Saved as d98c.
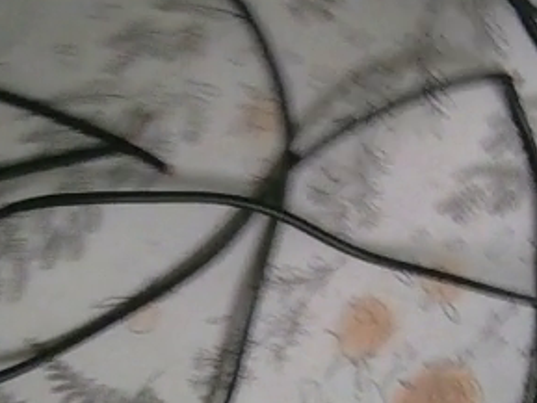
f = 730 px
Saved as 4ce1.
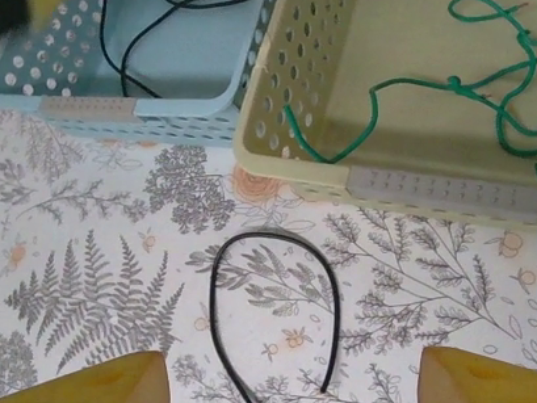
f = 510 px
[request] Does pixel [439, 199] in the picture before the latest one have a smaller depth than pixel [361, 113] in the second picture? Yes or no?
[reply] yes
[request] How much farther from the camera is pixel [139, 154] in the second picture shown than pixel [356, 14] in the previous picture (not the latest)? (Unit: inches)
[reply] 7.7
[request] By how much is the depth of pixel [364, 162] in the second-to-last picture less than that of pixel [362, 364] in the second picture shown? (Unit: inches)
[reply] 2.9
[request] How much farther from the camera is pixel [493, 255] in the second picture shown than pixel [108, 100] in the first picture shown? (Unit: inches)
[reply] 3.4
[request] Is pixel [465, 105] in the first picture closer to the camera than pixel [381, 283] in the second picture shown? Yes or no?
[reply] yes
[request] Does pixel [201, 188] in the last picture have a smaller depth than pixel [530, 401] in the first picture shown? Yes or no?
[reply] no
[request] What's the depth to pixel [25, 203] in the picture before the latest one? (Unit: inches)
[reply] 7.2
